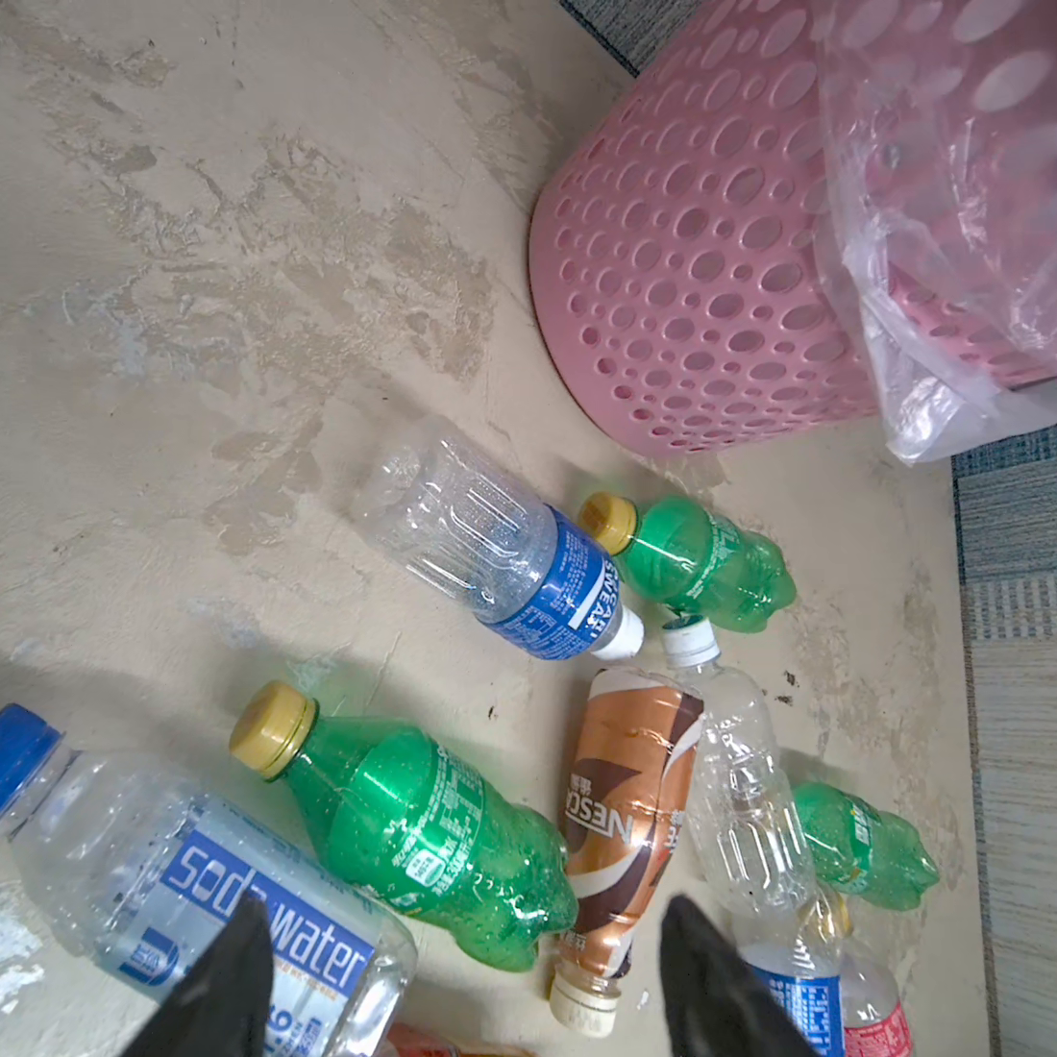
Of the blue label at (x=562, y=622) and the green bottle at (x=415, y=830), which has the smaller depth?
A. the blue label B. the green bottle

B

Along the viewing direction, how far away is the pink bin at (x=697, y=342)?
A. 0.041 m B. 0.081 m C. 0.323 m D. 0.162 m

C

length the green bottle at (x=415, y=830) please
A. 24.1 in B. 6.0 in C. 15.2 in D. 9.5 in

B

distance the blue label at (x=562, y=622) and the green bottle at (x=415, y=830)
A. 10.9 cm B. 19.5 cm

A

